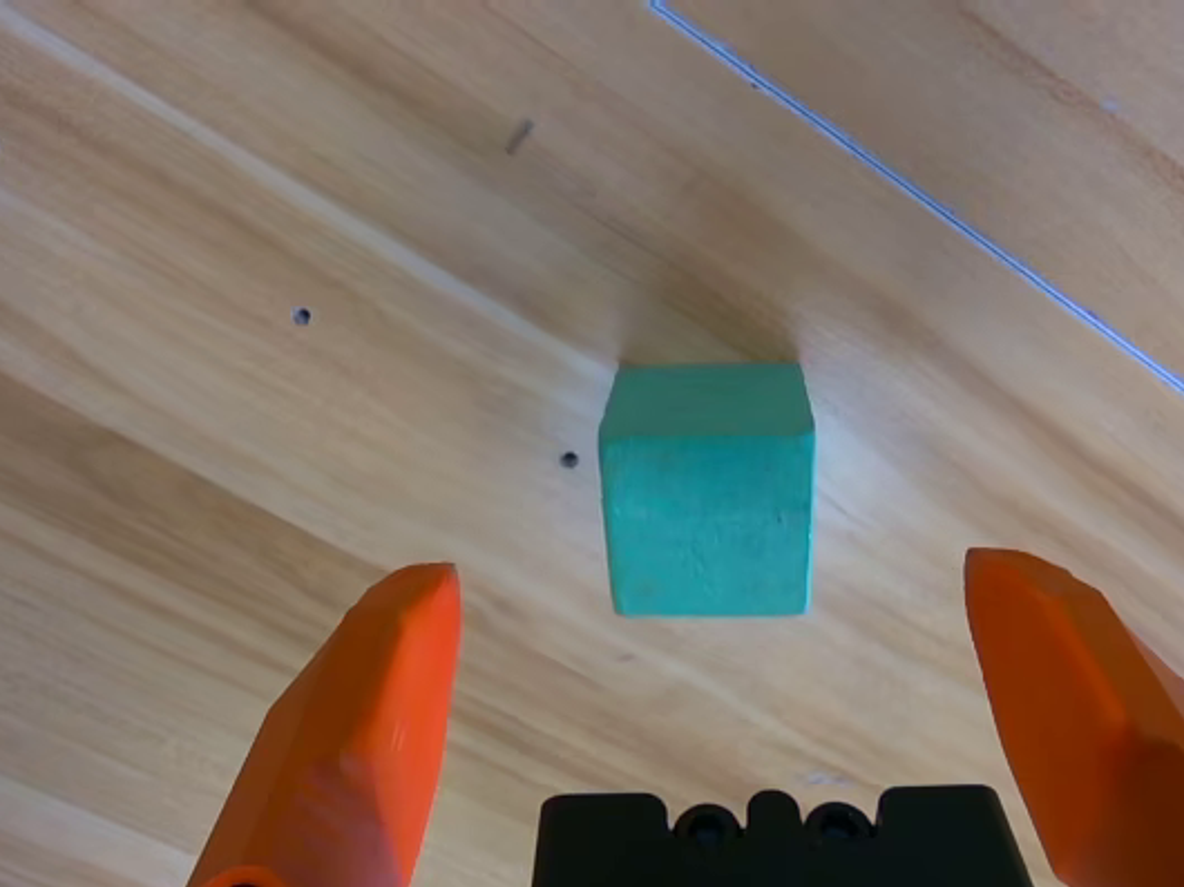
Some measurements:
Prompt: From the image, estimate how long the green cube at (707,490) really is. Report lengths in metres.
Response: approx. 0.055m

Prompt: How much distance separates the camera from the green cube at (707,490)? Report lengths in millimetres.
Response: approx. 164mm

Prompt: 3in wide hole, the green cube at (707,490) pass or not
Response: yep

